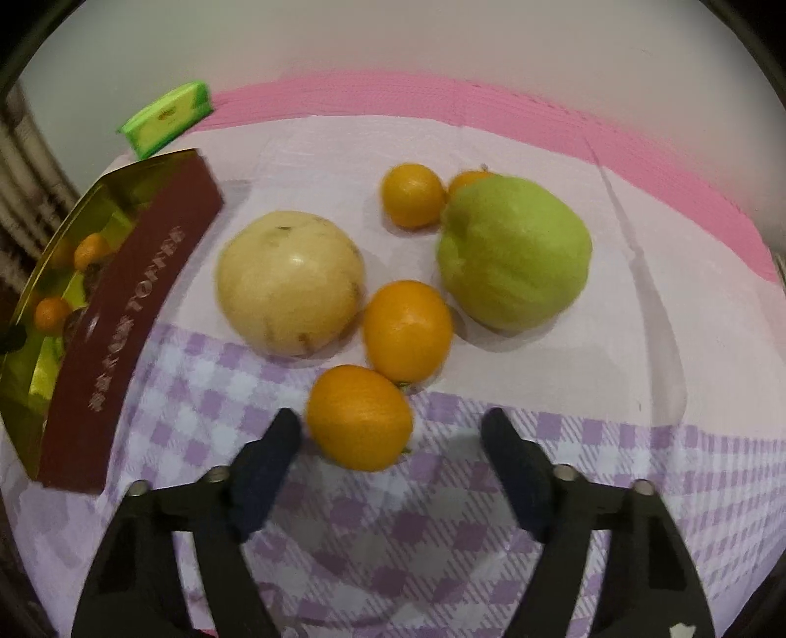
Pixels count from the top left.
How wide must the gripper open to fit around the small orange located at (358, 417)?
about 3.7 cm
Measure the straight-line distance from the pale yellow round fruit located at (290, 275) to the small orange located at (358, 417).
about 5.3 cm
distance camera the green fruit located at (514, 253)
about 9.1 cm
